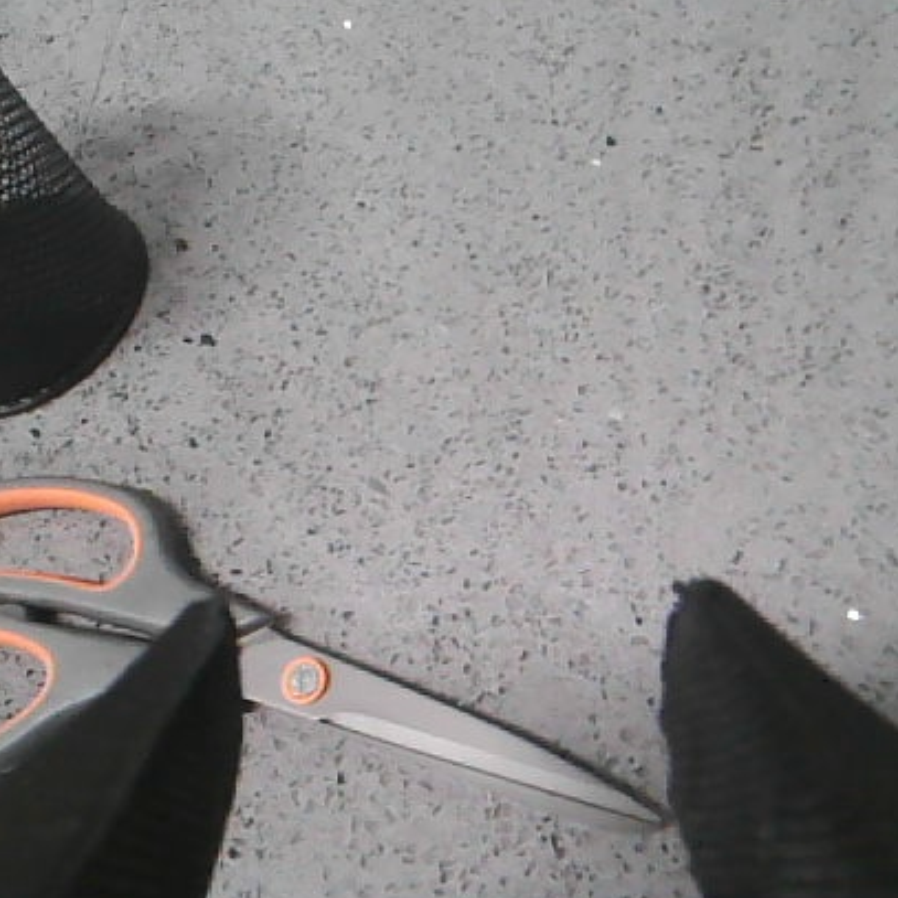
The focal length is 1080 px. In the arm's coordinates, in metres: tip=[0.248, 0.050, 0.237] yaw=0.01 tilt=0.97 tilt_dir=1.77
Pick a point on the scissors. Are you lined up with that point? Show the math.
Scissors: at (292, 676)
Going straight down, the gripper lands at: (641, 861)
Offset right in the image ≈ -0.071 m
Offset up in the image ≈ 0.042 m
Image right, in the arm's axes = (cos(yaw), sin(yaw)) = (cos(0.01), sin(0.01)) = (1.000, 0.010)
Image up, in the arm's axes = (-sin(yaw), cos(yaw)) = (-0.010, 1.000)
Move = offset right × image right + offset up × image up = -0.071 × (1.000, 0.010) + 0.042 × (-0.010, 1.000) = (-0.071, 0.041) m
Goal = tip + move = (0.248, 0.050) + (-0.071, 0.041) = (0.177, 0.091) m
Distance to move = √((-0.071)² + 0.041²) = 0.082 m
Lined up (within 0.02 m)? 0.082 ≥ 0.02, so no
